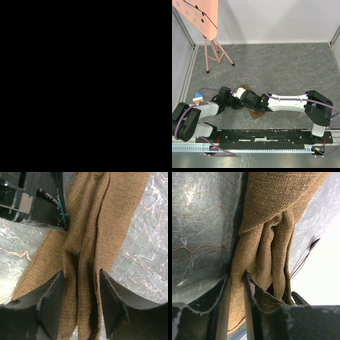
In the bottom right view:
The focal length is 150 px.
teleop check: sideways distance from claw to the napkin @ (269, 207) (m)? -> 0.021 m right, more or less.
